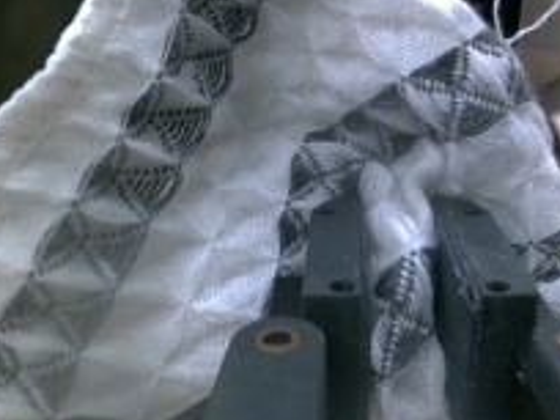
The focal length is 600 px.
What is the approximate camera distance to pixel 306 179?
4.04 inches

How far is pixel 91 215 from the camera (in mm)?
95

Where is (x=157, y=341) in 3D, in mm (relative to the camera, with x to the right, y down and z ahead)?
(-19, 21, 99)

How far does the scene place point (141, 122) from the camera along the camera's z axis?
0.315ft

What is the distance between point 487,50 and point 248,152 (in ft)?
0.138

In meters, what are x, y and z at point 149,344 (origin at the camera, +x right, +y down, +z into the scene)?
(-0.021, 0.022, 0.099)

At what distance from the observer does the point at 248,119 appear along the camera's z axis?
102 millimetres

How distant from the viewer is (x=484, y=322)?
0.233 feet

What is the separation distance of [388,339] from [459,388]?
0.013m

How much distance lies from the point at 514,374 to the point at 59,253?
0.068 meters

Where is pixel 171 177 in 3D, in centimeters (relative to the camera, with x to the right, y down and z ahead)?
(-1.7, -0.5, 9.9)

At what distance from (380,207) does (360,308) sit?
0.088 feet

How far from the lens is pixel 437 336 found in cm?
8.6

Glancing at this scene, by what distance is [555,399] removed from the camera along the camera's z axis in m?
0.059

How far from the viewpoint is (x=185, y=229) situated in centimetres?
10.1

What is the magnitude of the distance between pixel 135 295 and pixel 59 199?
0.062 ft

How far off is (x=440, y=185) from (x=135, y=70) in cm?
5.1

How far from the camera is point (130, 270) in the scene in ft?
0.322
